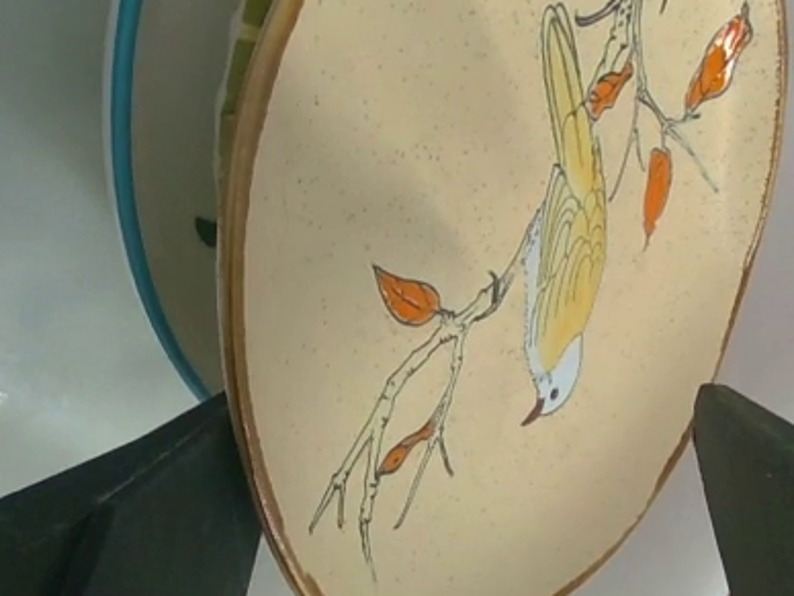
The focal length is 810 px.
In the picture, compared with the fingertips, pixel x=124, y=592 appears lower.
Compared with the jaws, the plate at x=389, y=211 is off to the left.
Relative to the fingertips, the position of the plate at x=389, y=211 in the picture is higher.
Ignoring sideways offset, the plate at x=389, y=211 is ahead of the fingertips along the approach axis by 1.6 centimeters.
